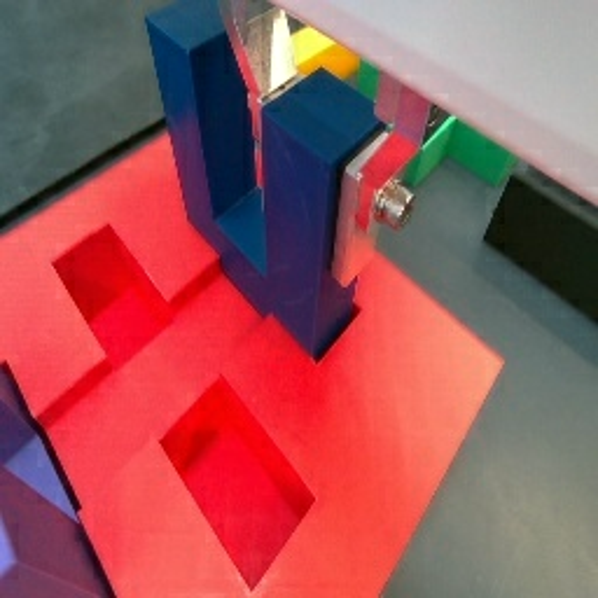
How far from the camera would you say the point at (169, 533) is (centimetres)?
13.5

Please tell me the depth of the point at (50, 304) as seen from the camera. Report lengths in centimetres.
18.4

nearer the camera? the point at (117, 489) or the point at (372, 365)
point at (117, 489)

